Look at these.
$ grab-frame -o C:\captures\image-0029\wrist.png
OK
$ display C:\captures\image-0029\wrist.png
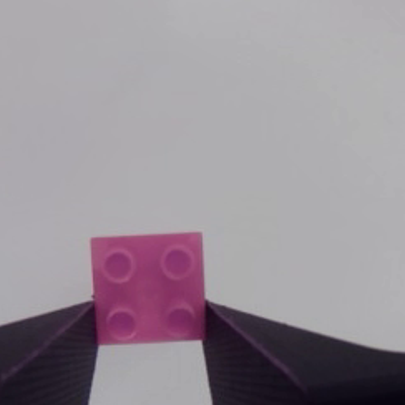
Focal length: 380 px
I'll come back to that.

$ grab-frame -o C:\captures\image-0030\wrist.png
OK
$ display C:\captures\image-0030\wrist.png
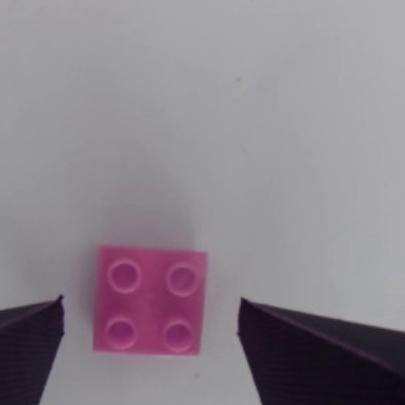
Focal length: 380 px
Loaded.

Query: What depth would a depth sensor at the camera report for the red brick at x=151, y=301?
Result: 10.3 centimeters
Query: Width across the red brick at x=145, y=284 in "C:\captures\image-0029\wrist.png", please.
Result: 2.9 centimeters
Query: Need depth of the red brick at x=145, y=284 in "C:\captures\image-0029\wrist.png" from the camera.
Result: 9.7 centimeters
